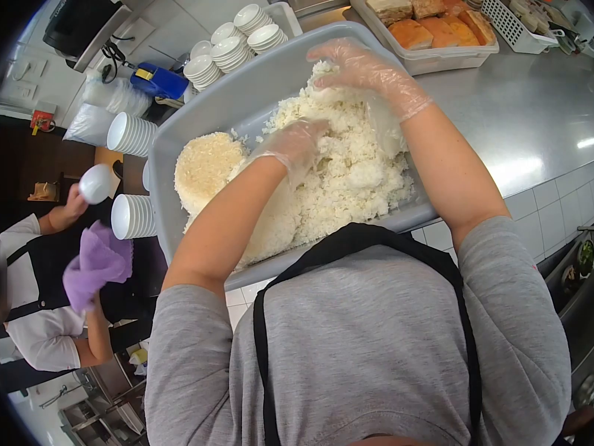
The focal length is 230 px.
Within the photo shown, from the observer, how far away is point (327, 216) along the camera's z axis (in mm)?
386

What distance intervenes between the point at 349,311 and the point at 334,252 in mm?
88

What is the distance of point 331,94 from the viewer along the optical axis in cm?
35.5

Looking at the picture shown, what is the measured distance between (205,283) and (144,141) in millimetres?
541

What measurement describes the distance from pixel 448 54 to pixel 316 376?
53.6 centimetres

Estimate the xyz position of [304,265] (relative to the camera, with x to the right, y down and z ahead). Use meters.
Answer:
(0.008, 0.045, 0.240)

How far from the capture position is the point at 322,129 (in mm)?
360

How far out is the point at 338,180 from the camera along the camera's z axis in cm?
38.0

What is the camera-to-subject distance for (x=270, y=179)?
0.291 metres

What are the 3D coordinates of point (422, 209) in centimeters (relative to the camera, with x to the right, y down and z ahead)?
(15.7, -1.7, 25.5)

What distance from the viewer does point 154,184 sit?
1.336 feet

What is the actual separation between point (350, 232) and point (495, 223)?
0.160 m

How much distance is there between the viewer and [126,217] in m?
0.421

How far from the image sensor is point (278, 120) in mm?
431

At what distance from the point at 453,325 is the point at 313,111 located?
1.314 ft

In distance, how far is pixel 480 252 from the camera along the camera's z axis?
159 millimetres

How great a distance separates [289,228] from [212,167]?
187 mm

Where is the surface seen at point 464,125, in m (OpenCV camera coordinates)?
(0.337, -0.204, 0.343)
